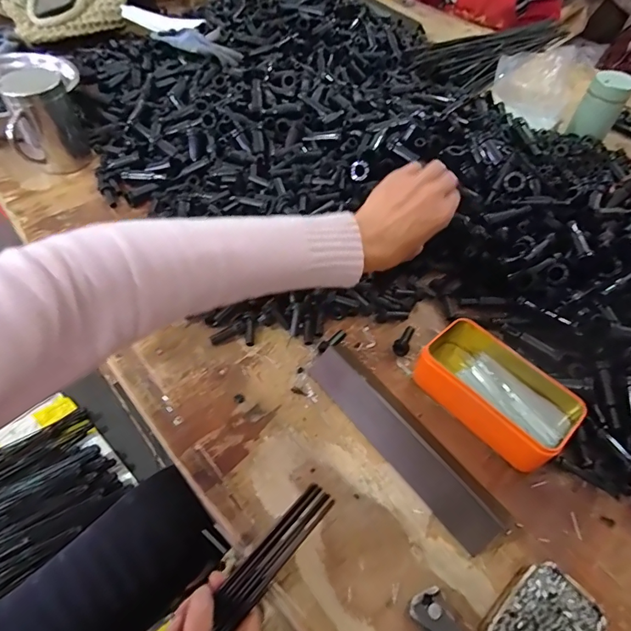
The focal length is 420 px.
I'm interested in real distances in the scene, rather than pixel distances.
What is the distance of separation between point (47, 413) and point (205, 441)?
3.185 feet

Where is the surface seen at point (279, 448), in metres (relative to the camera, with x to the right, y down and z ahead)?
(-0.034, 0.125, 0.399)

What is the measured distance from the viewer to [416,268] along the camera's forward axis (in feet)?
1.73

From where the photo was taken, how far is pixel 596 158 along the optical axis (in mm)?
608

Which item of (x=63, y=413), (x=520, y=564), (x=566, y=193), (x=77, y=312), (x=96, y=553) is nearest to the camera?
(x=77, y=312)

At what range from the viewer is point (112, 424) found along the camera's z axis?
1.14 meters

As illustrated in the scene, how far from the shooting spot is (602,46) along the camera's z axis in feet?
5.88

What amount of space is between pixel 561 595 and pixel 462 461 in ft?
0.39

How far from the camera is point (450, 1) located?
1.32 meters

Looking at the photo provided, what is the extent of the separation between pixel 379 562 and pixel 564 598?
0.450 feet

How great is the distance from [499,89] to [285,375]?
641 mm

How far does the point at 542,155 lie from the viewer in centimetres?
57.8

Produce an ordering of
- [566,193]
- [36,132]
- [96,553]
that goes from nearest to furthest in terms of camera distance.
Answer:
[96,553] → [566,193] → [36,132]

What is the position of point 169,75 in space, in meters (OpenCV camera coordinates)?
(-0.264, -0.434, 0.766)

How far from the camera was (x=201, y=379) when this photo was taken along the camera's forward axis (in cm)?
43.6

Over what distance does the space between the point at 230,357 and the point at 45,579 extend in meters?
0.28

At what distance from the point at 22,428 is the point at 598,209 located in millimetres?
1326

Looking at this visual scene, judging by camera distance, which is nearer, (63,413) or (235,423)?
(235,423)

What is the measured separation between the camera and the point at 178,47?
2.662ft

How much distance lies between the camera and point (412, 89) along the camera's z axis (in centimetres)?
73.2

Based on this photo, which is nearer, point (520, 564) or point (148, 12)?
point (520, 564)

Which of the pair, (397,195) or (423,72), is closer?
(397,195)

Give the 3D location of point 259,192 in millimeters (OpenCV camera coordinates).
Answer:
(-73, -158, 545)
